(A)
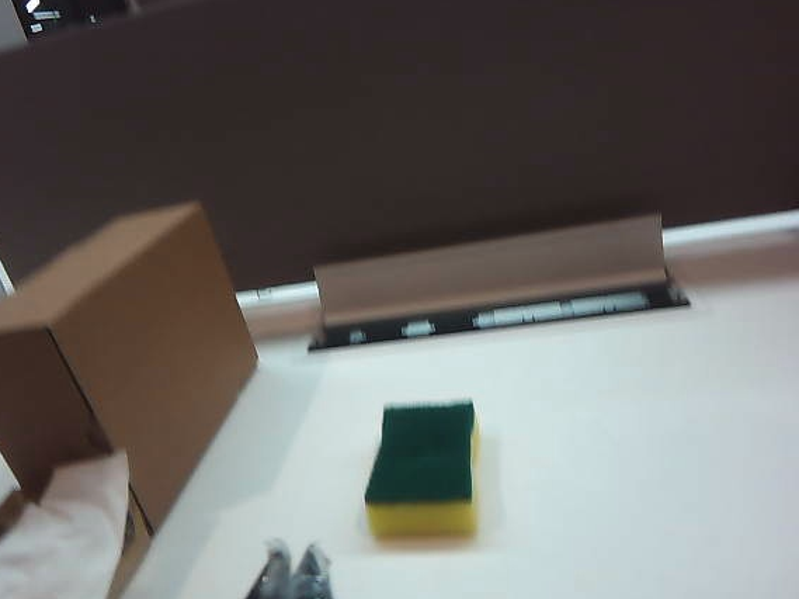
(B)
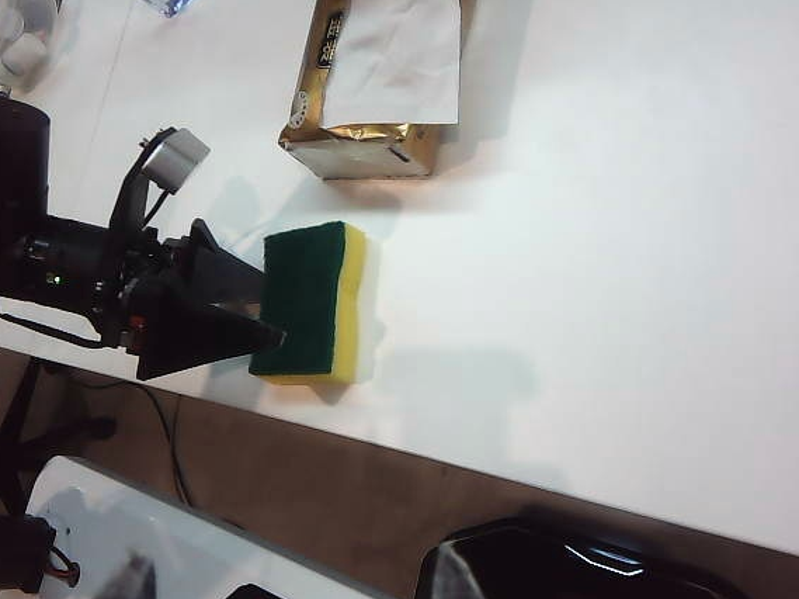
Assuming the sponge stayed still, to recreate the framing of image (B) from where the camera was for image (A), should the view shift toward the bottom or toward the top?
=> Toward the bottom.
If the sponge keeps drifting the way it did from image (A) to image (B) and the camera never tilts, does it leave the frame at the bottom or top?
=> Top.
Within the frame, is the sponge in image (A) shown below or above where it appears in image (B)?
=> Below.
